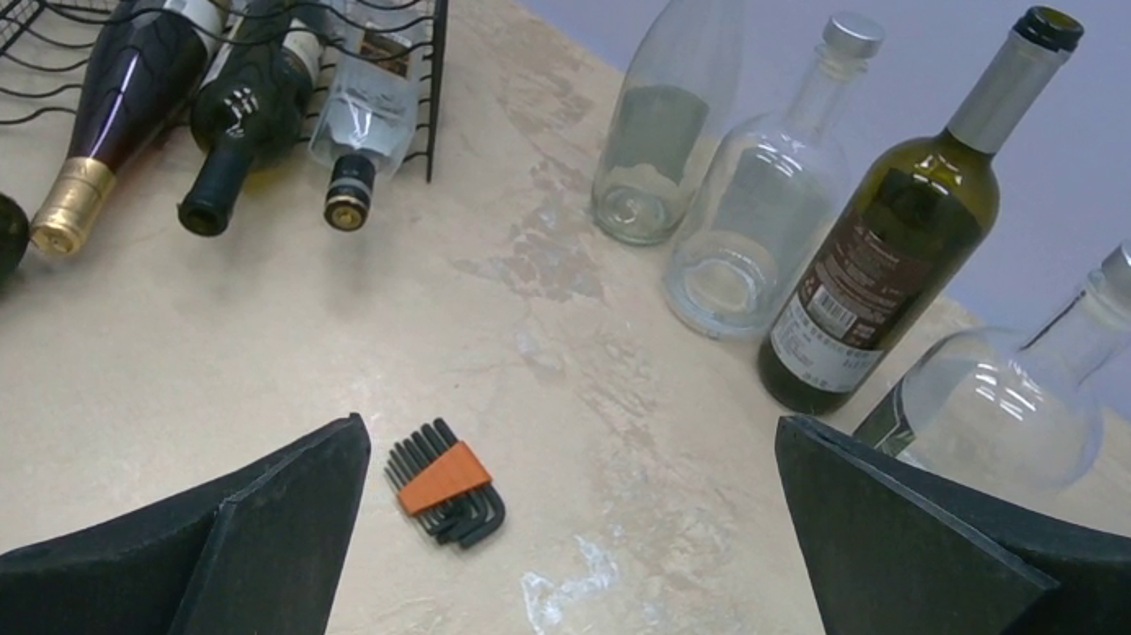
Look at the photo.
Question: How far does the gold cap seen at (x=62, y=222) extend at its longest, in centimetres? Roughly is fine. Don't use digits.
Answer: Seven centimetres

